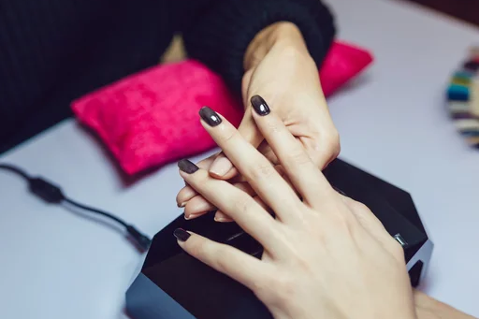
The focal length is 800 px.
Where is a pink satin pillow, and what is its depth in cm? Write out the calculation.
Pixel: (175, 107)
Opposite edges: (82, 123), (371, 59)
Span in the image = sqrt((371 - 82)^2 + (123 - 59)^2) = 296 px
Real span: about 26.4 cm
Depth = focal length * real span / span in the image = 800 * 26.4 / 296 = 71.4 cm
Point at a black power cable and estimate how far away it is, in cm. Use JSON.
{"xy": [60, 197], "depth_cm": 66.4}
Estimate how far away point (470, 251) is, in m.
0.635
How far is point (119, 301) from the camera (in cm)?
60.4
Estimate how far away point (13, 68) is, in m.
0.723
